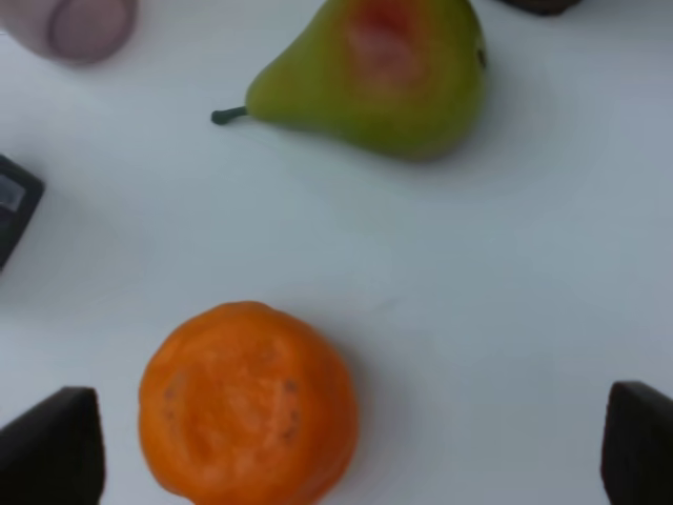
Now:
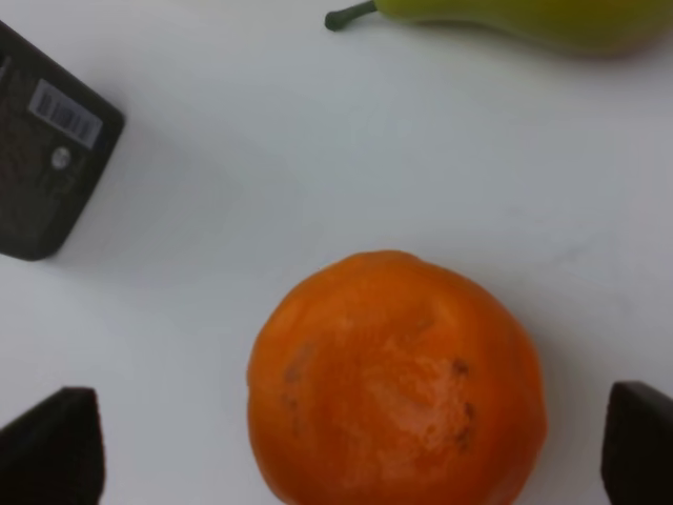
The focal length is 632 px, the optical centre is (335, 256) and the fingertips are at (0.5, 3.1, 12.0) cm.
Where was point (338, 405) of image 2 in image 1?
[204, 415]
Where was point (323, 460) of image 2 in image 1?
[192, 455]
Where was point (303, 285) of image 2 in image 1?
[182, 327]
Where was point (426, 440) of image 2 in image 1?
[264, 438]
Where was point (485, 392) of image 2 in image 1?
[305, 403]
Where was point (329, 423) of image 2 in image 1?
[197, 428]
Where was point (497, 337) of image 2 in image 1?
[317, 365]
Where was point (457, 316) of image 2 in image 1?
[290, 350]
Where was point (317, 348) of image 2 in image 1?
[189, 374]
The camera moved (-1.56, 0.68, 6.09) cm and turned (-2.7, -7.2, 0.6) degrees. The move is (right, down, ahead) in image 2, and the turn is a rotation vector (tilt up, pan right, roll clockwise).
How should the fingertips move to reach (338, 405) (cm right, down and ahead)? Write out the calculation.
Same point in image 1: (204, 415)
Lens distortion: small
Corrected for the turn = (204, 415) rotated by (2.7, 7.2, -0.6) degrees = (288, 382)
Disparity in x = 288 - 338 = -50 px
Pixels from centre = 288 - 335 = -47 px
Depth = (focal length * move right - pixels from centre * move ahead) / disparity = (632 * (-1.56) - (-47) * 6.09) / (-50) = (-985.92 - (-286.23)) / (-50) = -699.69 / (-50) = 14.0 cm
Right of the camera = (x - centre x) * depth / focal length = (338 - 335) * 14.0 / 632 = 0.1 cm
Down from the camera = (y - centre y) * depth / focal length = (405 - 256) * 14.0 / 632 = 3.3 cm
Offset = (right, down, depth) - fingertips = (0.1, 3.3, 14.0) - (0.5, 3.1, 12.0) = (-0.4, 0.2, 2.0) cm
Between the fingers? no
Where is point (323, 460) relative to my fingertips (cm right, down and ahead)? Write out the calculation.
Same point in image 1: (192, 455)
Lens distortion: small
Corrected for the turn = (192, 455) rotated by (2.7, 7.2, -0.6) degrees = (277, 420)
Disparity in x = 277 - 323 = -46 px
Pixels from centre = 277 - 335 = -58 px
Depth = (focal length * move right - pixels from centre * move ahead) / disparity = (632 * (-1.56) - (-58) * 6.09) / (-46) = (-985.92 - (-353.22)) / (-46) = -632.7 / (-46) = 13.8 cm
Right of the camera = (x - centre x) * depth / focal length = (323 - 335) * 13.8 / 632 = -0.3 cm
Down from the camera = (y - centre y) * depth / focal length = (460 - 256) * 13.8 / 632 = 4.5 cm
Offset = (right, down, depth) - fingertips = (-0.3, 4.5, 13.8) - (0.5, 3.1, 12.0) = (-0.8, 1.4, 1.8) cm
Between the fingers? no
